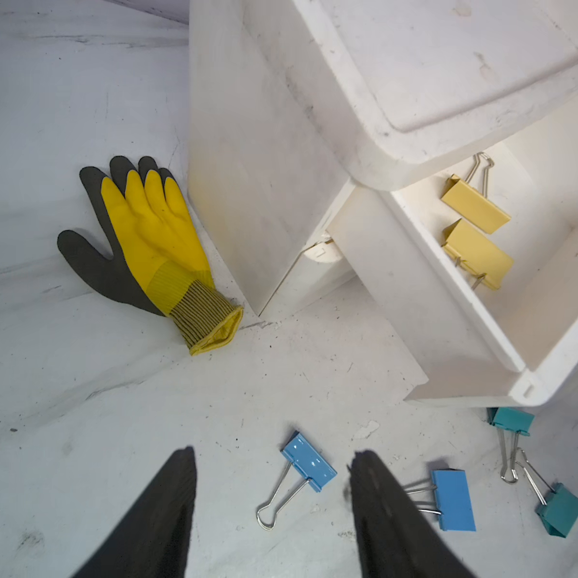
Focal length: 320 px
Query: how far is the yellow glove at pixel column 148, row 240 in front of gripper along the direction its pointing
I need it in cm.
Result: 26.2 cm.
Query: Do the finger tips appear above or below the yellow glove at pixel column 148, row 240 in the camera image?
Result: Below.
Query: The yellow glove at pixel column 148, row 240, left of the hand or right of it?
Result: Left.
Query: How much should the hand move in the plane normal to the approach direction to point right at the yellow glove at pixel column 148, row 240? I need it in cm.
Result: 13.7 cm to the left, then 2.7 cm down.
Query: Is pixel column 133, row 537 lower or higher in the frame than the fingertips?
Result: Lower.
